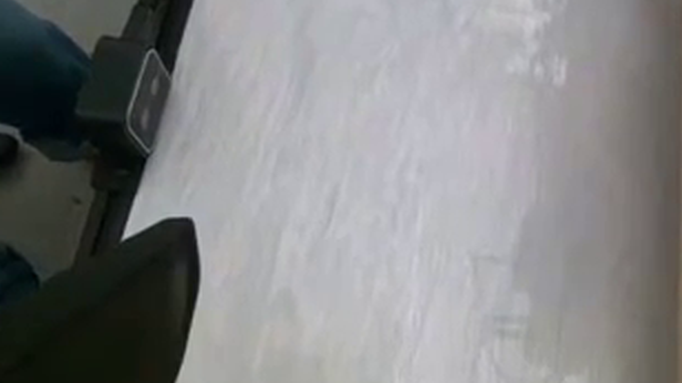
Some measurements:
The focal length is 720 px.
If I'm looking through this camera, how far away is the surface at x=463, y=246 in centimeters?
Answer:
around 38.0 centimeters
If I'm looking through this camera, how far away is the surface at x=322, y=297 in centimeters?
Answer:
around 36.9 centimeters
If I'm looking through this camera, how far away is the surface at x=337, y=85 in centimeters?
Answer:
around 39.8 centimeters
